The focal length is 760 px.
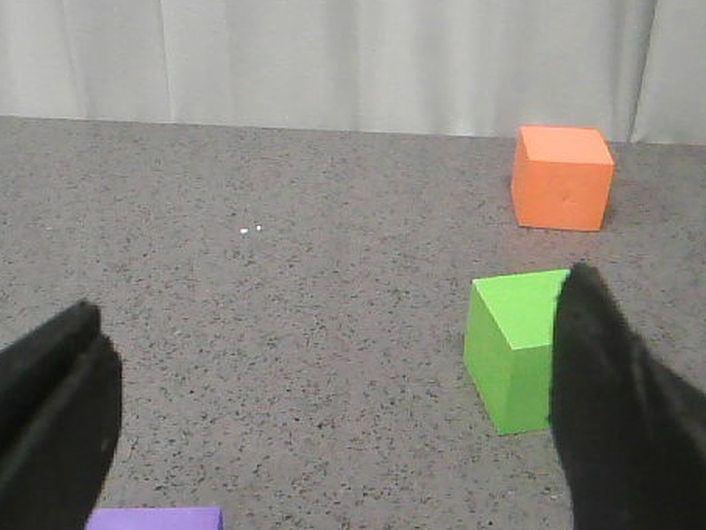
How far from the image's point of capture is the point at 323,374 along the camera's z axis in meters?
0.467

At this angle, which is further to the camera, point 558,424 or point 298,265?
point 298,265

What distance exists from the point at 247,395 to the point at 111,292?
14.1 cm

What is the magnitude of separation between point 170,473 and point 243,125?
0.417 meters

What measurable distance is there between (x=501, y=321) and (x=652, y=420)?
0.330m

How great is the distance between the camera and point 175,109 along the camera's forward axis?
74.1cm

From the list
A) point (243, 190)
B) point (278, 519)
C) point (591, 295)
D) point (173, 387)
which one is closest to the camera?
point (591, 295)

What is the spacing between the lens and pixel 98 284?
0.535 m

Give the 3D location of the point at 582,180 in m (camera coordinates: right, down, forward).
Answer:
(0.171, -0.064, 0.570)

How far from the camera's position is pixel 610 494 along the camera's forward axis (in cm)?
9.6

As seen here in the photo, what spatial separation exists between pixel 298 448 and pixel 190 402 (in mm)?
71

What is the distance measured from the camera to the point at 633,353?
3.67 inches

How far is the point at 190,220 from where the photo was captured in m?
0.603

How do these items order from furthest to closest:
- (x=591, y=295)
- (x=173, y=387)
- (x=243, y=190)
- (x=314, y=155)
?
(x=314, y=155) → (x=243, y=190) → (x=173, y=387) → (x=591, y=295)

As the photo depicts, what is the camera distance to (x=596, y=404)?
0.099 meters

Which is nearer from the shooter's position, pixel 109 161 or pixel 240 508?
pixel 240 508

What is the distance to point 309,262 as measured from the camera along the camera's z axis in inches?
22.03

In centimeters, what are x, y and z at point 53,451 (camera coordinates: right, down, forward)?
(-3.4, 2.1, 8.9)

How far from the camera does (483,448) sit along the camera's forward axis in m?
0.425

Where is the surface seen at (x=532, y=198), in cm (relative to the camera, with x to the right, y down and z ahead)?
(13.8, -5.1, 58.6)

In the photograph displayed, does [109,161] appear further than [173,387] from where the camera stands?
Yes

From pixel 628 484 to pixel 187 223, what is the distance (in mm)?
535

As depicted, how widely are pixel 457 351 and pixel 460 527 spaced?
124 millimetres
